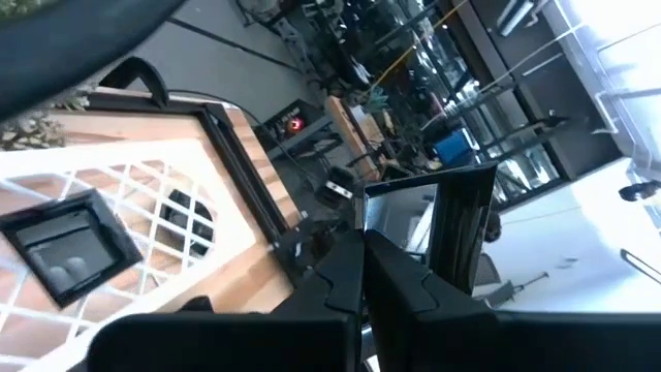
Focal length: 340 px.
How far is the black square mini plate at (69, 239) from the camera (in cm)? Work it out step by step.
Real size: about 6.2 cm
Edges: (46, 203), (97, 286)
Apparent size = sqrt((97 - 46)^2 + (286 - 203)^2) = 97 px
Depth = focal length * real size / apparent size = 340 * 6.2 / 97 = 21.7 cm
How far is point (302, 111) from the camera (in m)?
2.481
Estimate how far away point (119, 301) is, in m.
0.235
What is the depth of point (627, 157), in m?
3.385
